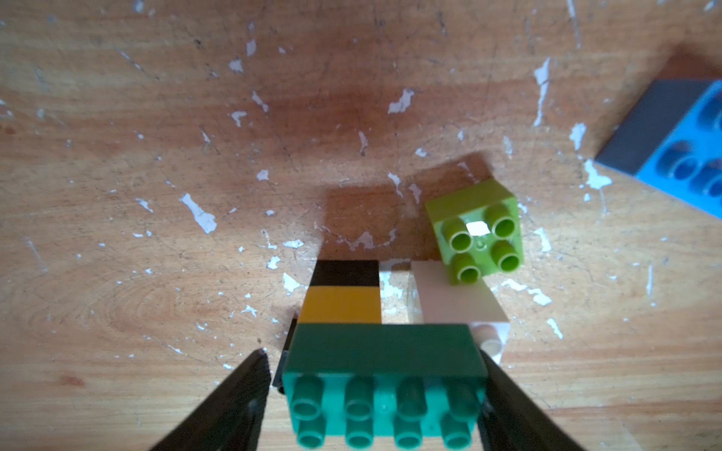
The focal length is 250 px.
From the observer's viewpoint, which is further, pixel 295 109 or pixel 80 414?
pixel 80 414

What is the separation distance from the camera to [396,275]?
13.3 cm

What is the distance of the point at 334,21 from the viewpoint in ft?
0.283

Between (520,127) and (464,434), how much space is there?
0.340ft

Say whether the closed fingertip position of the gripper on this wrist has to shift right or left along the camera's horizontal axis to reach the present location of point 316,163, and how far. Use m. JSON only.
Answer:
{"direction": "left", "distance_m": 0.021}

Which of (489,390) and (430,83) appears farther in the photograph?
(430,83)

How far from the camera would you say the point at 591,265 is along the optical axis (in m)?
0.129

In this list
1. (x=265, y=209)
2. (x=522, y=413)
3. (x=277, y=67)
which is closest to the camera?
(x=522, y=413)

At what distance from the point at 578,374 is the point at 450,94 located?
0.635 ft

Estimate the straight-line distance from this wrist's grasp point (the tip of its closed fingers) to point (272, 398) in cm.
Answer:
13.1

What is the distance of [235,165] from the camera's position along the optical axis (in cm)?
10.8

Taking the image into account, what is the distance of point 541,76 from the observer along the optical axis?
9.3 cm

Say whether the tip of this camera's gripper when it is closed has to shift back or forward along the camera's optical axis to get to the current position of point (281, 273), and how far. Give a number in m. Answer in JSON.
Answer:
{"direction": "forward", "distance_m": 0.038}

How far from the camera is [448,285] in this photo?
10.9 cm

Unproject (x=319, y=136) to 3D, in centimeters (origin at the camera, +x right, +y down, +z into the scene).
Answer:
(-1.9, -3.1, 10.3)

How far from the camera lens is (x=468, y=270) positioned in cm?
10.6

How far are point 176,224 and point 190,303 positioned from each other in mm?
49

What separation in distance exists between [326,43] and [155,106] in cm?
7.1

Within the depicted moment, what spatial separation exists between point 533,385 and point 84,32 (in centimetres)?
28.5

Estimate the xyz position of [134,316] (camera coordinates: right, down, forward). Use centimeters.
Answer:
(-13.5, 5.4, 14.7)

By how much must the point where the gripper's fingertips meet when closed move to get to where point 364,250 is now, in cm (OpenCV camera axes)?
(0.0, -3.6, 3.1)

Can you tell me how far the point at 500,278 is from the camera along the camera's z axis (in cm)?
13.3

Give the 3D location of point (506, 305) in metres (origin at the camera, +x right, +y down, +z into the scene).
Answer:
(0.079, 0.046, 0.142)

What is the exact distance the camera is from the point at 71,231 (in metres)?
0.123

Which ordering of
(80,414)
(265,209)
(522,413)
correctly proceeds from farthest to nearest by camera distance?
(80,414), (265,209), (522,413)

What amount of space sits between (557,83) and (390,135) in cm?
6.4

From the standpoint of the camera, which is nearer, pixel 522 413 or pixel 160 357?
pixel 522 413
